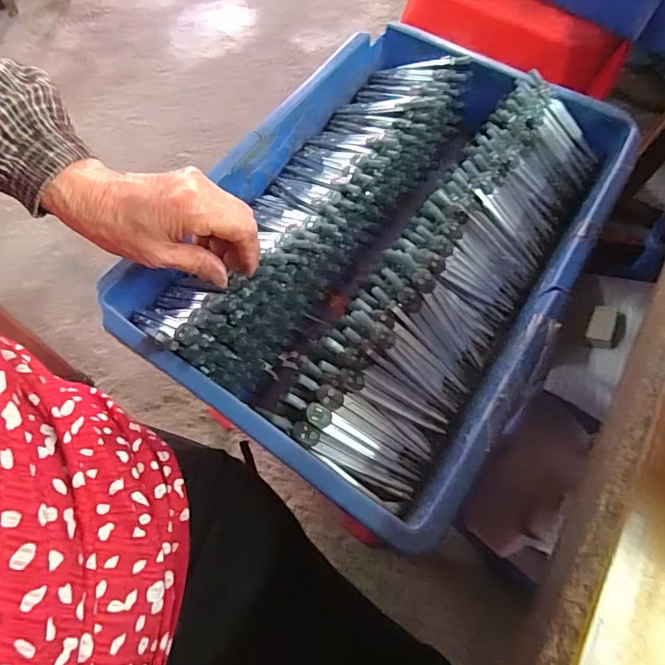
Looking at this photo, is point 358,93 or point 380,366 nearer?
point 380,366

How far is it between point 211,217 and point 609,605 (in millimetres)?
265

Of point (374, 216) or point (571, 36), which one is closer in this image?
point (374, 216)

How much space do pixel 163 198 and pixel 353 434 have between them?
0.655 feet

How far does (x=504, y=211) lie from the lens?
0.43 m

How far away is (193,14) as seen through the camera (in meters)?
1.40

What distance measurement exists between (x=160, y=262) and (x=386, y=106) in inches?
11.29

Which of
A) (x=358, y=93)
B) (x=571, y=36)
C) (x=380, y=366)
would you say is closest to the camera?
(x=380, y=366)

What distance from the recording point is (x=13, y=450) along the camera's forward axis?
20.1 centimetres

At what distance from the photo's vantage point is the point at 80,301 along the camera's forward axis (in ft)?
3.15

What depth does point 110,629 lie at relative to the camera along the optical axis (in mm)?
257

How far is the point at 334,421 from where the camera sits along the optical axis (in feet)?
1.12

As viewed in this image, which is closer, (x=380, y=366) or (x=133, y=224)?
(x=133, y=224)

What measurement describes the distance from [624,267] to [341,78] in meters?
0.75

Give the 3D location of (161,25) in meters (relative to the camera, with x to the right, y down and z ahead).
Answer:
(-0.518, -0.933, 1.373)

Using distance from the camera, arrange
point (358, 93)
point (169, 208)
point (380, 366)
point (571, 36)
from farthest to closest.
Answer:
point (571, 36)
point (358, 93)
point (380, 366)
point (169, 208)

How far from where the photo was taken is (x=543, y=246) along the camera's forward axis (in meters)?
0.45

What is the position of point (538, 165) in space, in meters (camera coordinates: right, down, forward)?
(0.183, -0.152, 0.450)

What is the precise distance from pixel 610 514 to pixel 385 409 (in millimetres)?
155

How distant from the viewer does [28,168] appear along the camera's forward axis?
27.6 cm

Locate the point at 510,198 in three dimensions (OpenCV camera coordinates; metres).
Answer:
(0.151, -0.117, 0.430)

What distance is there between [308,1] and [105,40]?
63.4cm

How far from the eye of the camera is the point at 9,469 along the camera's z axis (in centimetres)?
19.8
